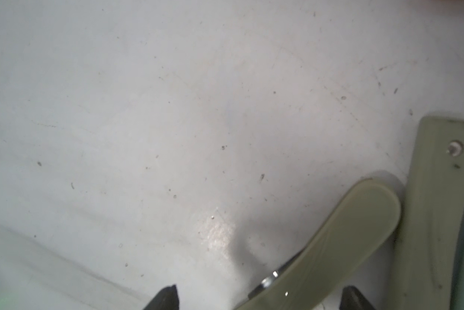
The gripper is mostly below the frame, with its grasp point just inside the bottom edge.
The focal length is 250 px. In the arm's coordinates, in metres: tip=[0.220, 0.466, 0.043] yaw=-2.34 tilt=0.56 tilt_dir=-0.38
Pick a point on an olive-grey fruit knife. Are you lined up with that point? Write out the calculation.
Olive-grey fruit knife: pixel (314, 271)
Where the gripper would land: (271, 278)
Gap right in the picture ~ 0.019 m
Gap up in the picture ~ 0.005 m
Picture right, in the arm's axes = (cos(yaw), sin(yaw)) = (cos(-2.34), sin(-2.34)) = (-0.696, -0.718)
Picture up, in the arm's axes = (-sin(yaw), cos(yaw)) = (0.718, -0.696)
Move = gap right * picture right + gap up * picture up = 0.019 * (-0.696, -0.718) + 0.005 * (0.718, -0.696) = (-0.010, -0.017) m
Goal = tip + move = (0.220, 0.466) + (-0.010, -0.017) = (0.210, 0.449) m
Distance to move = sqrt((-0.010)**2 + (-0.017)**2) = 0.01972 m
Lined up (within 0.02 m)? 0.01972 < 0.02, so yes
